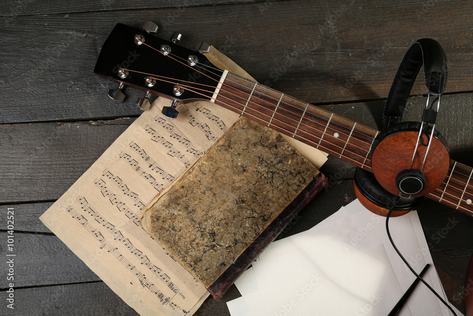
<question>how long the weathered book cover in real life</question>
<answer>21.5 cm</answer>
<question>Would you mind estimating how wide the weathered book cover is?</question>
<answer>14.4 cm</answer>
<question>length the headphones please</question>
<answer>18.1 cm</answer>
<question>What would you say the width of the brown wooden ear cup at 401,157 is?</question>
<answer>7.7 cm</answer>
